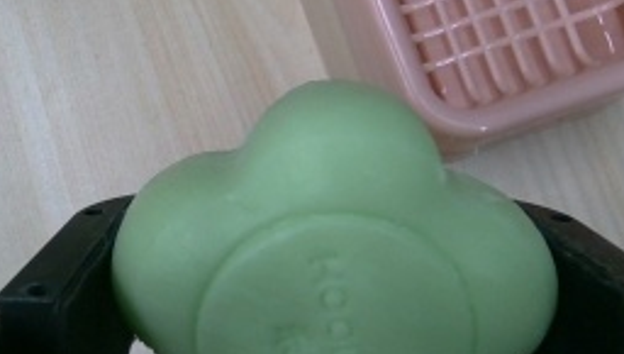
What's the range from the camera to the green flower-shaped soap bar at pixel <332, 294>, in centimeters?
6.4
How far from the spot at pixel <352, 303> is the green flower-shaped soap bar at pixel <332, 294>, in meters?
0.003
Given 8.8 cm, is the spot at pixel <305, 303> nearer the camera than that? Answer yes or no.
yes
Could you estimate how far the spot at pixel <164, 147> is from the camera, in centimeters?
17.5
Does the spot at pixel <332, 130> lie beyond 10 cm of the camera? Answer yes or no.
no
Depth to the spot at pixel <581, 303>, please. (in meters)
0.077
